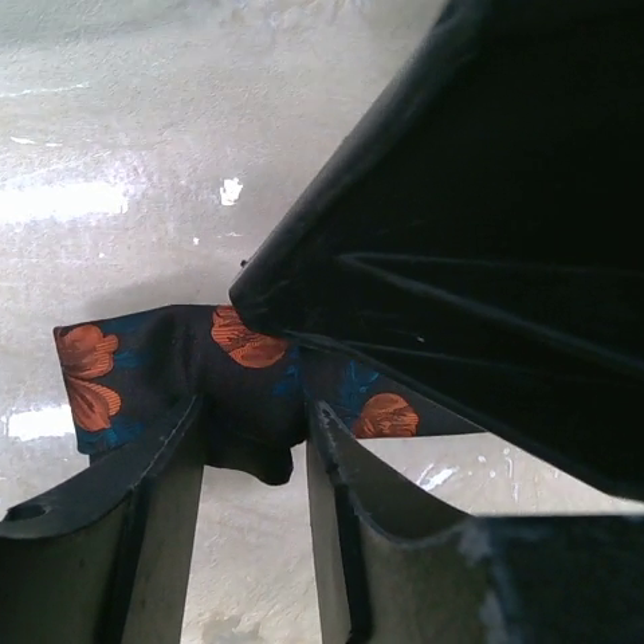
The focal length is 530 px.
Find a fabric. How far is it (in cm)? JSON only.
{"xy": [130, 368], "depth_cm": 14.2}
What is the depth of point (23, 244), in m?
0.170
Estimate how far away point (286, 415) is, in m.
0.148
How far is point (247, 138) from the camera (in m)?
0.176
